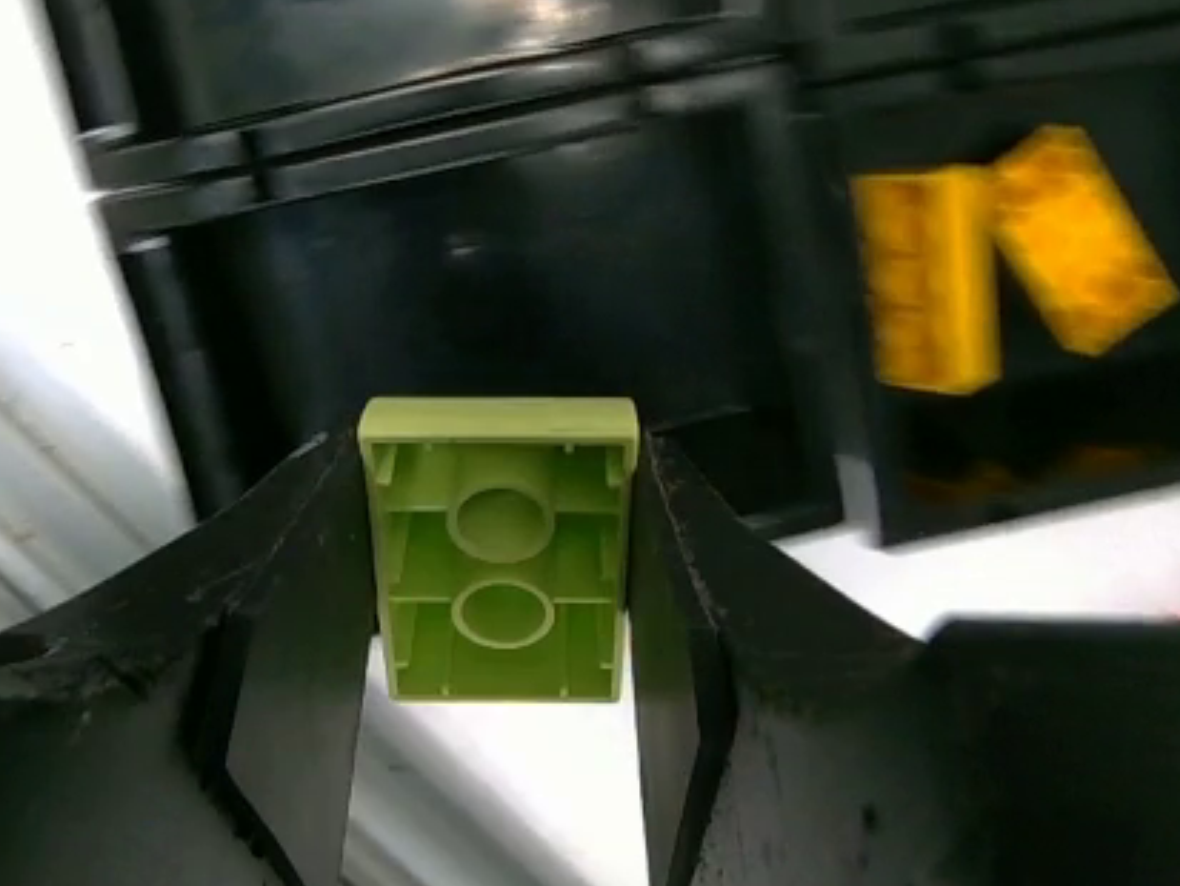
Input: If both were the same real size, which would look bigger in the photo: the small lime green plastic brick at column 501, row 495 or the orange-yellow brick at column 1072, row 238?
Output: the small lime green plastic brick
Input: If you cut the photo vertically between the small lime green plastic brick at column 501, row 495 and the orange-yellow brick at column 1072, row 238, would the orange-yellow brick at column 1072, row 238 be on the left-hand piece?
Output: no
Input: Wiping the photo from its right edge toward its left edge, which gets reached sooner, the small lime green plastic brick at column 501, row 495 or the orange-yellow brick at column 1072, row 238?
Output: the orange-yellow brick
